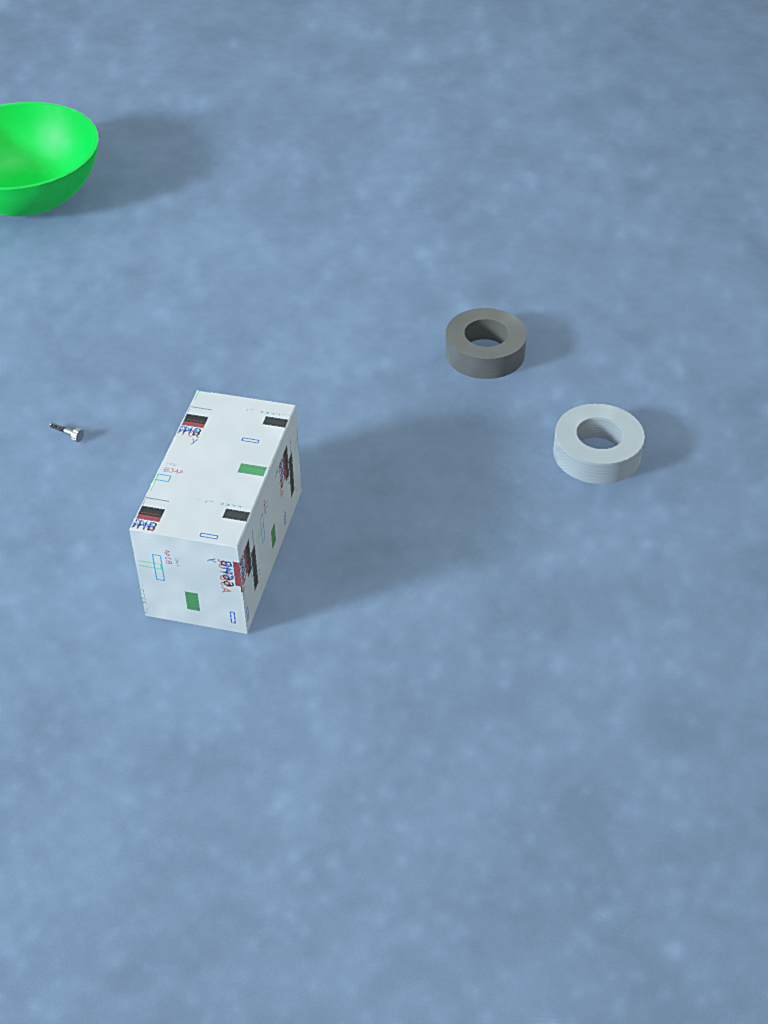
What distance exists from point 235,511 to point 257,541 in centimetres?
3.2

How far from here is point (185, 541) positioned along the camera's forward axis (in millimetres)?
834

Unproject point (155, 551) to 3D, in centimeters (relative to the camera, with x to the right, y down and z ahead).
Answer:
(-13.4, 2.3, 84.7)

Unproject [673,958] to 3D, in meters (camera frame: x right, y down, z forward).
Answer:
(0.147, 0.227, 0.735)

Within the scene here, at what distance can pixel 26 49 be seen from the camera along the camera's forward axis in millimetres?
1390

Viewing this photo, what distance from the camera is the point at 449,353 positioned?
3.461 ft

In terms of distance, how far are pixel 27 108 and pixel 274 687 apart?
0.627 metres

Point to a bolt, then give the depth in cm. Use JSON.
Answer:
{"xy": [74, 433], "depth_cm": 99.8}

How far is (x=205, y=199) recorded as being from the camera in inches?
47.69

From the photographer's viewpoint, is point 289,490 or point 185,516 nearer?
point 185,516

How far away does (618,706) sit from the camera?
2.772 feet

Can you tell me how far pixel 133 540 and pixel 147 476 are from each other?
0.143 m

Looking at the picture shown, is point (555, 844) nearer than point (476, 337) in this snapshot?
Yes

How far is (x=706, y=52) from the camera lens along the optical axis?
4.531 feet

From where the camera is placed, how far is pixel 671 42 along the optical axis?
1.395m

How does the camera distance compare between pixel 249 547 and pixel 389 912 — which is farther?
pixel 249 547

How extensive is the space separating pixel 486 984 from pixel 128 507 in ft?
1.317

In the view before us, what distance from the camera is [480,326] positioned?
3.517ft
